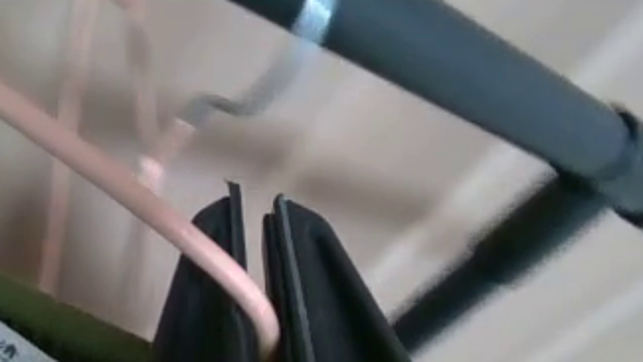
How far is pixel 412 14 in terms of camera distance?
160 mm

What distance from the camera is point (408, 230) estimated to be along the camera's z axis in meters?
0.598

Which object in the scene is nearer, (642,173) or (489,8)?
(642,173)

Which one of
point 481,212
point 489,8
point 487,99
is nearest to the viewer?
point 487,99

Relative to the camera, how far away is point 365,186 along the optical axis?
526 mm

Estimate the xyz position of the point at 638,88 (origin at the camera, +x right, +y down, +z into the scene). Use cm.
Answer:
(23.5, -6.8, 54.7)

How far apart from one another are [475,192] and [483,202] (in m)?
0.019

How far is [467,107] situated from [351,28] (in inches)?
1.84

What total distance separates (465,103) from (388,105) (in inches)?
11.44

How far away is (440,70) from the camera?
0.558ft

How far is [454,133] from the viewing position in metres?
0.519

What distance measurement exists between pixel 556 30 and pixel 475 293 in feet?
0.847

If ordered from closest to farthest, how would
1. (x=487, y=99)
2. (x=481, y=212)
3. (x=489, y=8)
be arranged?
(x=487, y=99) → (x=489, y=8) → (x=481, y=212)

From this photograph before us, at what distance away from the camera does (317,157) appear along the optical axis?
1.577 feet

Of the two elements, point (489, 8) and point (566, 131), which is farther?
point (489, 8)

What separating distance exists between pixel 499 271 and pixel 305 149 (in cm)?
23.0

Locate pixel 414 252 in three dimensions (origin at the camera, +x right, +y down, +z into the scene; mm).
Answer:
(86, 69, 634)

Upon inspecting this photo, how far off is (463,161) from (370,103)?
4.72 inches

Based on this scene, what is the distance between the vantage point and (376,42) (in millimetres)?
158

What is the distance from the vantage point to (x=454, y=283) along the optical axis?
0.892ft

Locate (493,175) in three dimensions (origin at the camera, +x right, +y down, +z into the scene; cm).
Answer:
(13.9, -0.3, 57.3)

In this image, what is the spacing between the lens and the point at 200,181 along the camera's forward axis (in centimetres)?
47.0
